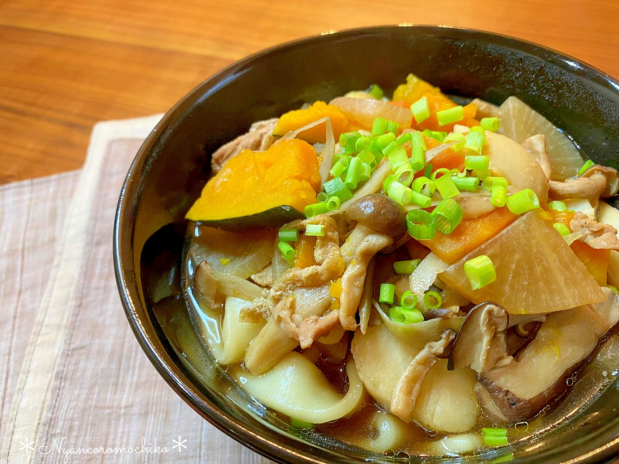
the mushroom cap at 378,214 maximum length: 1.6 cm
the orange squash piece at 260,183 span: 4.5 cm
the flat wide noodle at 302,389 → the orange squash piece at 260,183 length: 6.4 cm
